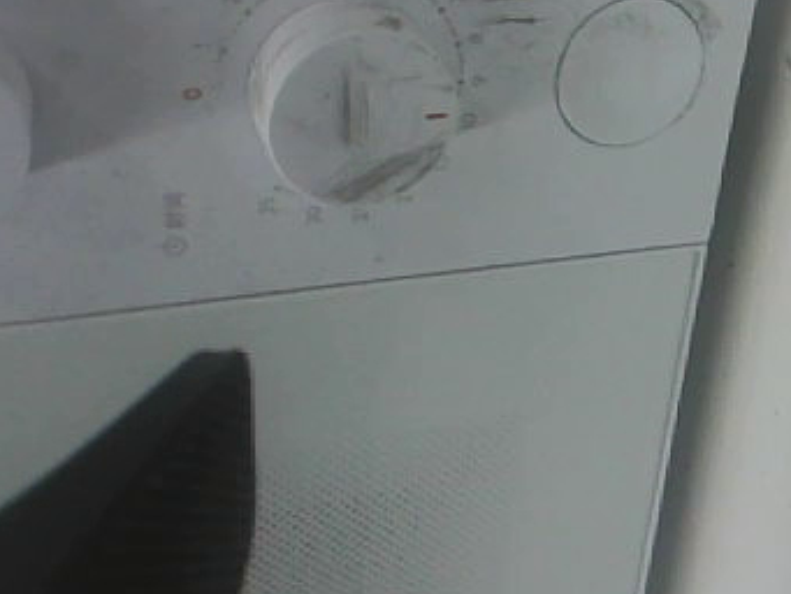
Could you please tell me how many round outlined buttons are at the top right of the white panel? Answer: There is one round button there.
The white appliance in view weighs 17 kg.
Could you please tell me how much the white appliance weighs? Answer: 17 kg
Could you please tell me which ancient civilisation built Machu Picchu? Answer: Machu Picchu was built by the Inca civilisation.
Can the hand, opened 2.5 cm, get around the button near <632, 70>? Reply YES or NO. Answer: NO
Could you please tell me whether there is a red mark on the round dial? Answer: Yes, there is.
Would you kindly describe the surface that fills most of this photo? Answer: It is the white front of an appliance, with a control panel and a dotted mesh area.
